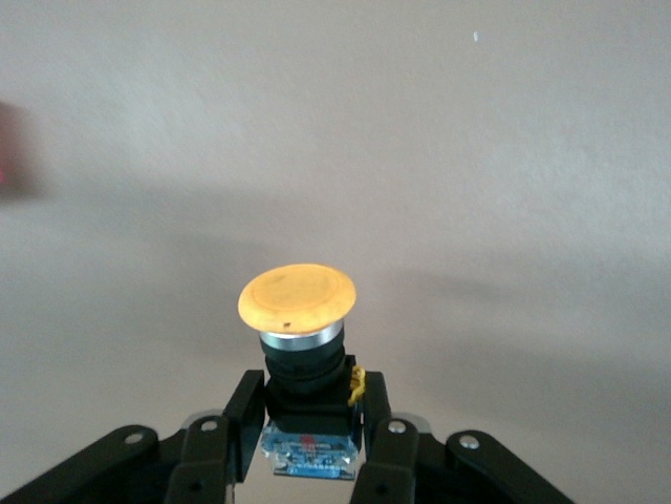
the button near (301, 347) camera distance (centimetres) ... 12.3
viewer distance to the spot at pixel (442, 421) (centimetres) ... 26.9
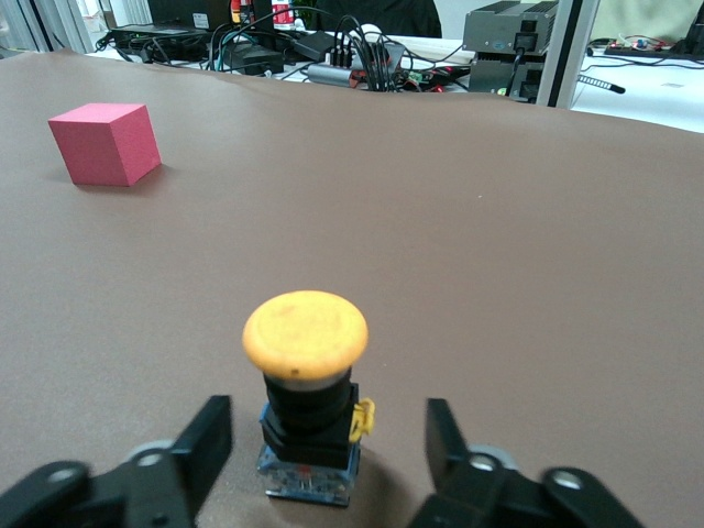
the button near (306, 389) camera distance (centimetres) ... 12.2
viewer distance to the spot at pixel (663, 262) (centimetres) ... 28.8
